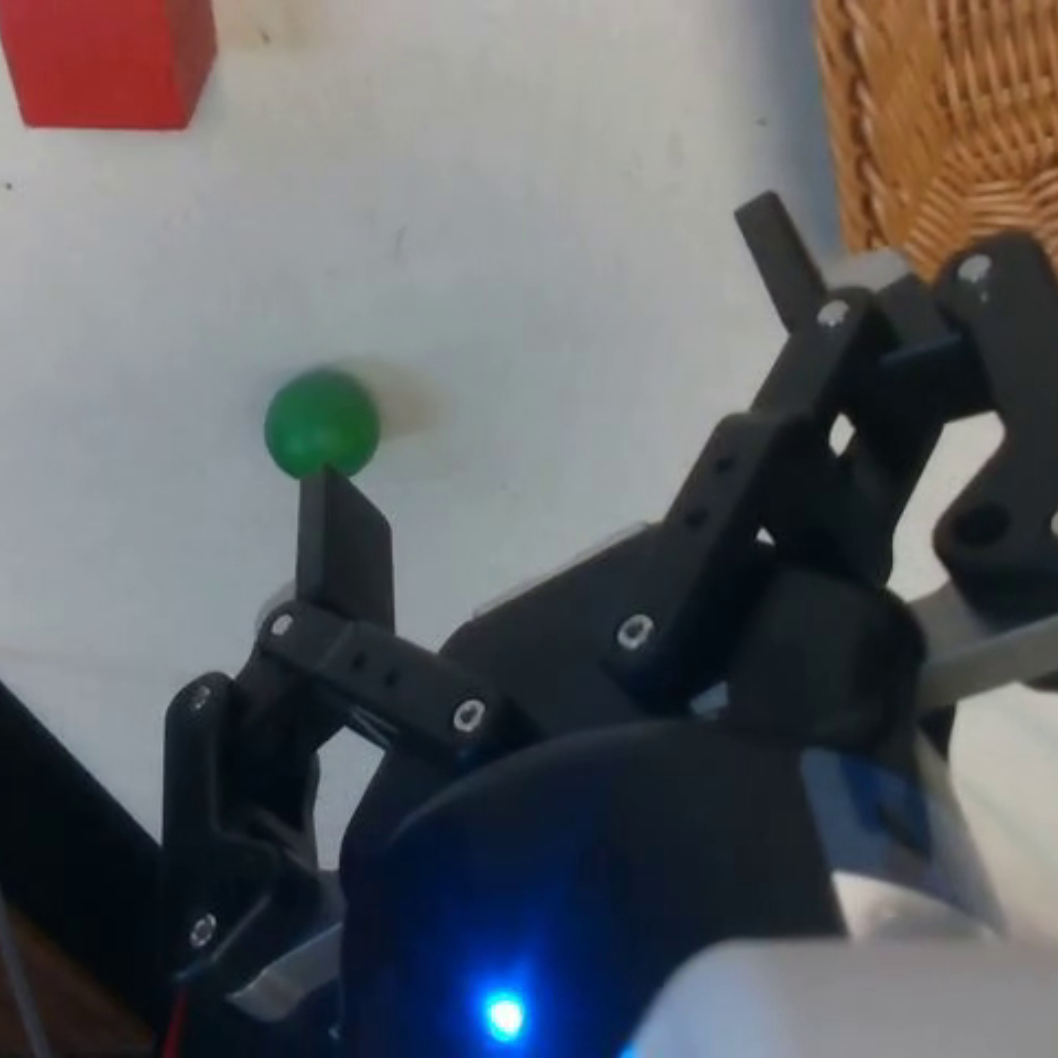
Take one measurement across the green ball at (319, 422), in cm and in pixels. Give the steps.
Real span ≈ 4.5 cm
Endpoints: (263, 425), (382, 419)
Apparent span = sqrt((382 - 263)^2 + (425 - 419)^2) = 119 px
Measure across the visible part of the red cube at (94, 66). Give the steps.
Real span ≈ 6.1 cm
Endpoints: (7, 66), (212, 66)
Apparent span = 212 - 7 = 205 px
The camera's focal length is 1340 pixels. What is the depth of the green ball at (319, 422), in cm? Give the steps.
Distance = focal length * real span / apparent span = 1340 * 4.5 / 119 = 50.7 cm
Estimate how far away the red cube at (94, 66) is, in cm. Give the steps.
Distance = focal length * real span / apparent span = 1340 * 6.1 / 205 = 39.9 cm
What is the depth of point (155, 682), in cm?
69.5
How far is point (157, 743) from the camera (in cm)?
74.2
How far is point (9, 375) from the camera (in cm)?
54.3
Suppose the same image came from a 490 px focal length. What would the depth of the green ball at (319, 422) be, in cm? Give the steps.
Distance = focal length * real span / apparent span = 490 * 4.5 / 119 = 18.5 cm
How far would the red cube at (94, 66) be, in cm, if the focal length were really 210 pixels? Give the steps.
Distance = focal length * real span / apparent span = 210 * 6.1 / 205 = 6.2 cm
